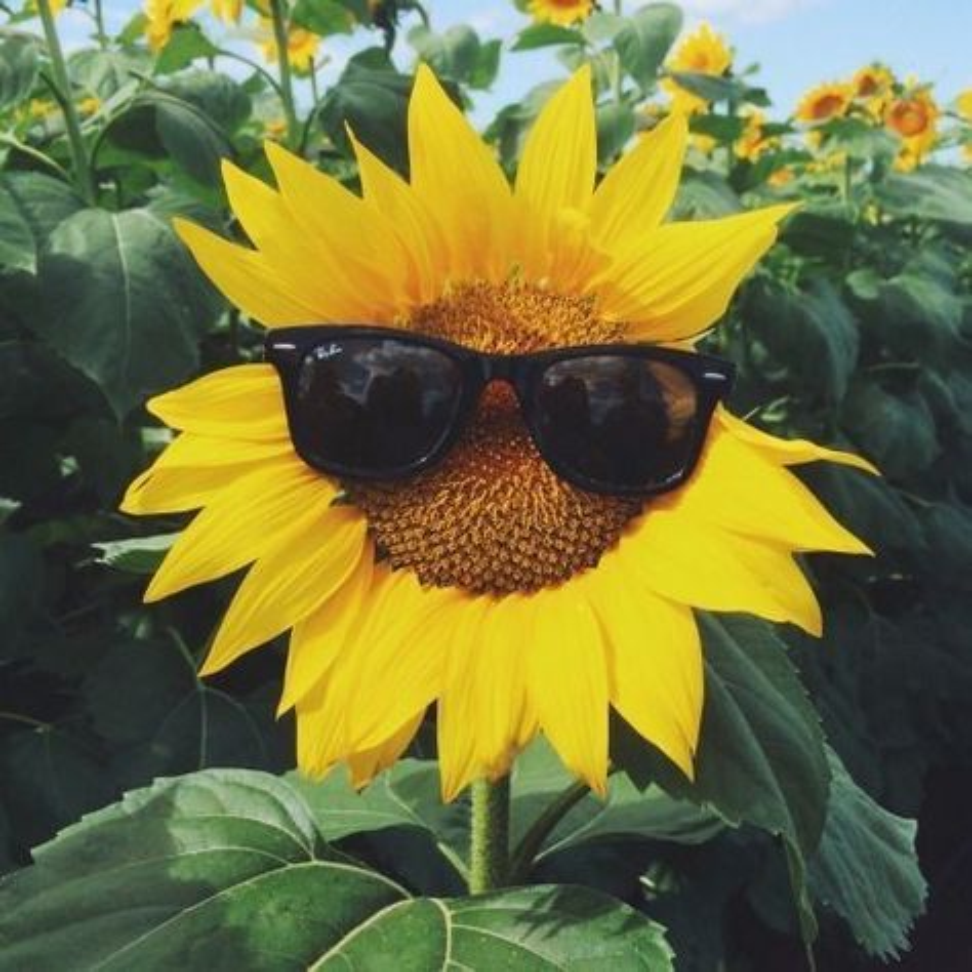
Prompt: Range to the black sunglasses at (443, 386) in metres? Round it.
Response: Roughly 0.75m from the viewpoint.

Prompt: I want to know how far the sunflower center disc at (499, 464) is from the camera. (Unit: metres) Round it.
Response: Depth: 0.77m.

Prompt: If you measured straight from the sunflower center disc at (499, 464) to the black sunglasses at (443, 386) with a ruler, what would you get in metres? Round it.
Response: Close to 0.04m.

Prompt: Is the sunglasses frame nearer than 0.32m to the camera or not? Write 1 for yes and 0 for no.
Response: 0

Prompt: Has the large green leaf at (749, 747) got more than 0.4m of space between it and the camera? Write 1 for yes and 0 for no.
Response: 1

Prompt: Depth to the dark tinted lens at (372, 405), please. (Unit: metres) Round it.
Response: Looks like 0.75m.

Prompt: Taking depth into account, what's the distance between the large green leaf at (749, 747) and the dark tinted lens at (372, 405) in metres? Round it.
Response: Looks like 0.16m.

